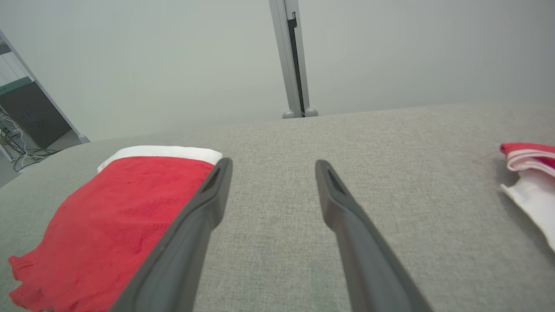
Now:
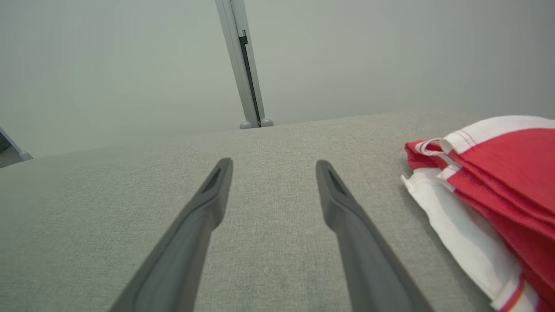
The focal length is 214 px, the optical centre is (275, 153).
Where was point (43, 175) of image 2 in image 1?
[102, 158]
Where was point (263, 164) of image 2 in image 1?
[324, 157]
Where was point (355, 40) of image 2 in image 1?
[420, 19]
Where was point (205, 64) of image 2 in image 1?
[251, 50]
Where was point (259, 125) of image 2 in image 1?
[302, 114]
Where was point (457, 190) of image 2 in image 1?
out of view
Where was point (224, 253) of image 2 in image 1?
[293, 255]
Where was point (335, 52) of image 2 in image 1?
[394, 34]
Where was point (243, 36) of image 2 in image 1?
[293, 19]
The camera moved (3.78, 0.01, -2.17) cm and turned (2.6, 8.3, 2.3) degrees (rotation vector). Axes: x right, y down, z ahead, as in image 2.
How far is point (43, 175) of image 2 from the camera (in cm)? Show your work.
Same point in image 1: (102, 158)
Lens distortion: too large to triangulate
Depth ≈ 37.1 cm
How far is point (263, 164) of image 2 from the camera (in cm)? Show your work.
Same point in image 1: (324, 157)
Lens distortion: small
Corrected for the turn = (324, 157) rotated by (-2.6, -8.3, -2.3) degrees = (293, 165)
Parallax in x = 293 − 263 = 30 px
Pixels from centre = 293 − 275 = 18 px
Depth = (focal length × move right − pixels from centre × move ahead) / parallax = (214 × 3.78 − 18 × (-2.17)) / 30 = (808.92 − (-39.06)) / 30 = 847.98 / 30 = 28.3 cm
